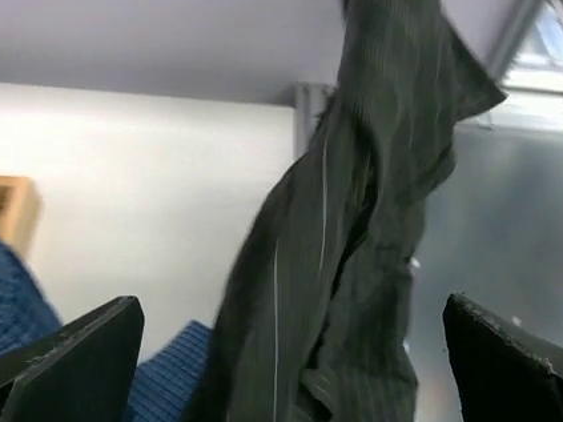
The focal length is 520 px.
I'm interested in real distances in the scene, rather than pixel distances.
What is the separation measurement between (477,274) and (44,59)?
70.9cm

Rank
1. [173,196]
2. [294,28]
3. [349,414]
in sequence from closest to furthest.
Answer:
[349,414] < [173,196] < [294,28]

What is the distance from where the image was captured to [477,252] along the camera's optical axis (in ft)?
2.240

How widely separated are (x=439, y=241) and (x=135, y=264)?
39.2 cm

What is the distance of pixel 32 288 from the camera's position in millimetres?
308

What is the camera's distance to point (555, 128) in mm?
851

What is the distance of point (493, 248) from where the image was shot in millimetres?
688

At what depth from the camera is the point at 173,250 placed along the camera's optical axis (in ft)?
2.093

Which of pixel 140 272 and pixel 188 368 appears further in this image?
pixel 140 272

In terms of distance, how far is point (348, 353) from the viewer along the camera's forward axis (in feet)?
1.795

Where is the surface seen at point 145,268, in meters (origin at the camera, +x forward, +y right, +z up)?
(0.619, -0.162, -0.069)

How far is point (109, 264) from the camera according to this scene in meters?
0.616

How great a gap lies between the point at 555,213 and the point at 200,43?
1.885 ft

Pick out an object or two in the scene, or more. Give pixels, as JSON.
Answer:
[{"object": "shirt", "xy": [364, 176]}]

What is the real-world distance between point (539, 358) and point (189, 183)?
638mm

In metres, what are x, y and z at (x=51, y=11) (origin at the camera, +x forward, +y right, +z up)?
(0.749, -0.326, 0.282)

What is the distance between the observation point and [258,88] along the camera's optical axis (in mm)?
853

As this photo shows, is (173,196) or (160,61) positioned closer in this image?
(173,196)
